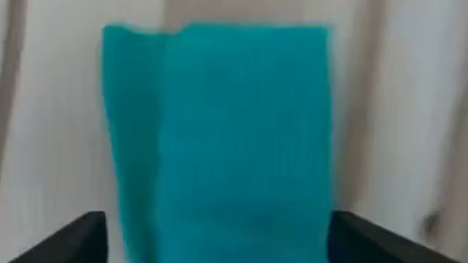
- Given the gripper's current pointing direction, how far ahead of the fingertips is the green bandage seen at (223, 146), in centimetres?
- About 0.7 cm.
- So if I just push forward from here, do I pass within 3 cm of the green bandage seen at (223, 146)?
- Yep.
